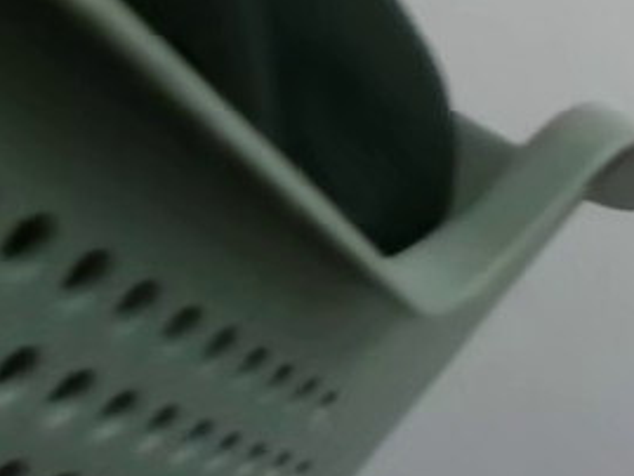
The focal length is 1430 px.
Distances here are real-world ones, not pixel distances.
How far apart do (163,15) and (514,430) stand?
346 mm

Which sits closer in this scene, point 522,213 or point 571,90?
point 522,213

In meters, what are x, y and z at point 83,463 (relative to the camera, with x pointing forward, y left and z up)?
(0.153, 0.025, -0.024)

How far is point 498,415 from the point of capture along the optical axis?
0.442m

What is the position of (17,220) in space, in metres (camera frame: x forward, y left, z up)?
(0.118, 0.025, 0.001)

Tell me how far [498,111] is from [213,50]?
1.016ft

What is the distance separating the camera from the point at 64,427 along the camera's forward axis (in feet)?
0.476

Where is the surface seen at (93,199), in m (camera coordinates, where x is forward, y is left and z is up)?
(0.124, 0.020, 0.003)

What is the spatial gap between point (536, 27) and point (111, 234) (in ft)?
1.011

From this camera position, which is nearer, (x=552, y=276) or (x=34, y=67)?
(x=34, y=67)

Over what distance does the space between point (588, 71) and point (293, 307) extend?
271 mm

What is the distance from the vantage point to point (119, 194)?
0.418 feet

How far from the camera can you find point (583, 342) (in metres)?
0.440

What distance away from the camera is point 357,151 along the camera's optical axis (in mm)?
202

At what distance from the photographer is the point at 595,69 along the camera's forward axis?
0.426 metres

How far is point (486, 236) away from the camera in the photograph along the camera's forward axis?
20.0cm

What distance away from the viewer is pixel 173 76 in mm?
109

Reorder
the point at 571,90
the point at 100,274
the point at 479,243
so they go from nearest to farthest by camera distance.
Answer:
1. the point at 100,274
2. the point at 479,243
3. the point at 571,90

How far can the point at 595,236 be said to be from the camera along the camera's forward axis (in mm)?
435

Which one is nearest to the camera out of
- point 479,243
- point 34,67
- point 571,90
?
point 34,67
